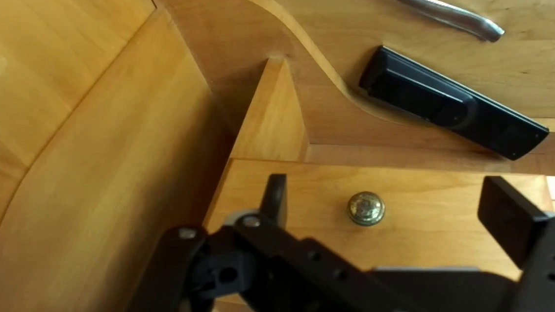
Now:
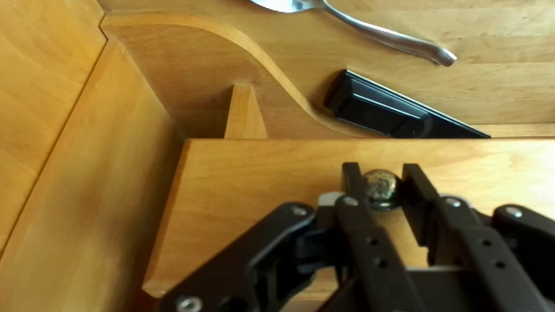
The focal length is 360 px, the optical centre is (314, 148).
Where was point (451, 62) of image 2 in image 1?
[498, 37]
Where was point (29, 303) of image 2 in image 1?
[46, 222]
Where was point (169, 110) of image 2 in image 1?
[211, 85]
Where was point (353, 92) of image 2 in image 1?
[388, 68]
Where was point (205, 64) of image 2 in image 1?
[241, 34]
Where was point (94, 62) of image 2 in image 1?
[141, 25]
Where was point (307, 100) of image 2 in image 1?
[342, 80]
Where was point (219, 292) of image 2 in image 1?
on the gripper
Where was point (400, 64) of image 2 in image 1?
[440, 40]
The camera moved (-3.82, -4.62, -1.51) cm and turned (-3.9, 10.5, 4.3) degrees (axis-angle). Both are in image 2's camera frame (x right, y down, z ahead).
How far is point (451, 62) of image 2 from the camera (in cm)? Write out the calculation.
Match in image 1: (498, 37)
Lens distortion: small
With the camera's turn undone = (498, 37) rotated by (3.9, -10.5, -4.3) degrees = (415, 8)
Parallax in y = 8 − 62 = -54 px
Pixels from centre = 8 − 148 = -140 px
Depth = (focal length × move down − pixels from centre × move ahead) / parallax = (360 × (-4.62) − (-140) × (-1.51)) / (-54) = (-1663.2 − 211.4) / (-54) = -1874.6 / (-54) = 34.7 cm
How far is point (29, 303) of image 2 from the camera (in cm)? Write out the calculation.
Match in image 1: (46, 222)
Lens distortion: small
With the camera's turn undone = (46, 222) rotated by (3.9, -10.5, -4.3) degrees = (-62, 233)
Parallax in x = -62 − 29 = -91 px
Pixels from centre = -62 − 314 = -376 px
Depth = (focal length × move right − pixels from centre × move ahead) / parallax = (360 × (-3.82) − (-376) × (-1.51)) / (-91) = (-1375.2 − 567.76) / (-91) = -1942.96 / (-91) = 21.4 cm
